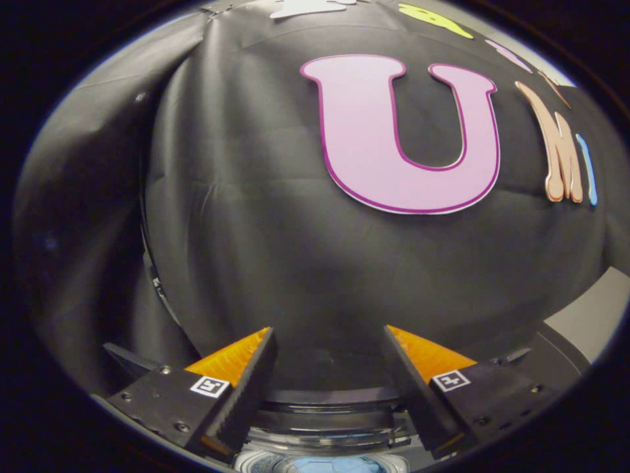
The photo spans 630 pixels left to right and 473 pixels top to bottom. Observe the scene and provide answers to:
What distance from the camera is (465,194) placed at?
0.791ft

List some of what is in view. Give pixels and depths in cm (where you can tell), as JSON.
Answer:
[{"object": "black cloth wall", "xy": [273, 217], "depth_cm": 28.8}, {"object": "washing machine", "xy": [326, 424]}]

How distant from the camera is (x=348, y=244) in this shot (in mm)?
285

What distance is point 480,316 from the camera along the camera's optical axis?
10.95 inches

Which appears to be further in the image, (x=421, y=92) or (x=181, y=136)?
(x=181, y=136)

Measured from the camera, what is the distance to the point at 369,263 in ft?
0.942

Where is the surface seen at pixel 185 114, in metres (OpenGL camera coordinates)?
(-0.201, 0.213, -0.228)

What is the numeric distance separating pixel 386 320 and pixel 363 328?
0.129 feet

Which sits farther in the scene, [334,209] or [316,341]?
[316,341]

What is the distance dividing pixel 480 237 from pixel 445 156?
14.9 centimetres

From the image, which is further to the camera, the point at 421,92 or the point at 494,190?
the point at 494,190

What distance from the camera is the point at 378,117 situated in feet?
0.764

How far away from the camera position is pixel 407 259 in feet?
0.916

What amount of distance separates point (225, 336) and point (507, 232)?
19.77 inches

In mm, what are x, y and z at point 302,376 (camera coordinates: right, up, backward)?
(-30, -295, -319)

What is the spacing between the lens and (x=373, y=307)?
0.984ft

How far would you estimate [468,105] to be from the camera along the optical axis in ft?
0.633

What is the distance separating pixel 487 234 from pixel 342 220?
0.751 ft
